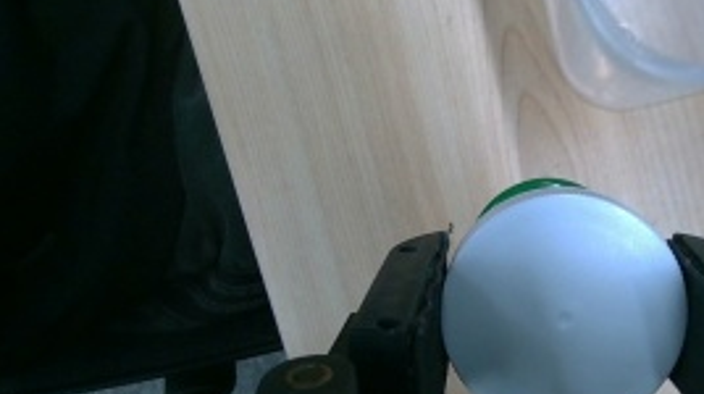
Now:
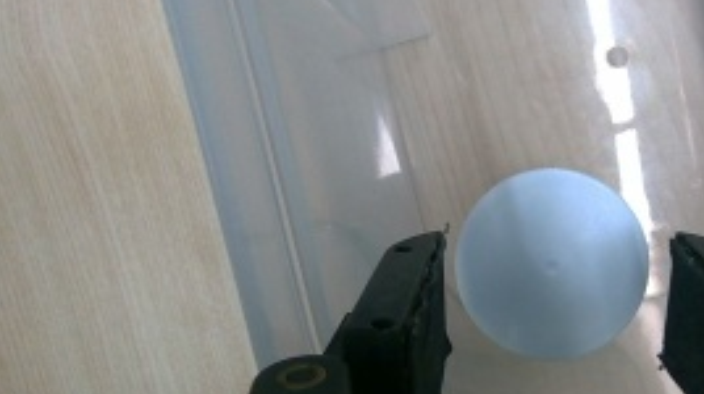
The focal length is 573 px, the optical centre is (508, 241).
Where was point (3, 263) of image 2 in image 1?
[247, 65]
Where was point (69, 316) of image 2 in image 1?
[294, 104]
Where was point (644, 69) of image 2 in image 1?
out of view
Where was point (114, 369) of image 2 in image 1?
[326, 143]
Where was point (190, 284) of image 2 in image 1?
[385, 79]
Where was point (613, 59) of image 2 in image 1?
out of view
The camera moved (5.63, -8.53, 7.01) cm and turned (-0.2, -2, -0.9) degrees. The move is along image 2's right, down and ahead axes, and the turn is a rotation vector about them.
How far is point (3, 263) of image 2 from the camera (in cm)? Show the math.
Match in image 1: (247, 65)
Lens distortion: small
Corrected for the turn = (247, 65) rotated by (0.2, 2, 0.9) degrees = (273, 62)
Parallax in x = 273 - 3 = 270 px
Pixels from centre = 273 - 508 = -235 px
Depth = (focal length × move right - pixels from centre × move ahead) / parallax = (573 × 5.63 - (-235) × 7.01) / 270 = (3225.99 - (-1647.35)) / 270 = 4873.34 / 270 = 18.0 cm
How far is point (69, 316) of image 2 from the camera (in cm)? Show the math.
Match in image 1: (294, 104)
Lens distortion: small
Corrected for the turn = (294, 104) rotated by (0.2, 2, 0.9) degrees = (318, 100)
Parallax in x = 318 - 69 = 249 px
Pixels from centre = 318 - 508 = -190 px
Depth = (focal length × move right - pixels from centre × move ahead) / parallax = (573 × 5.63 - (-190) × 7.01) / 249 = (3225.99 - (-1331.9)) / 249 = 4557.89 / 249 = 18.3 cm
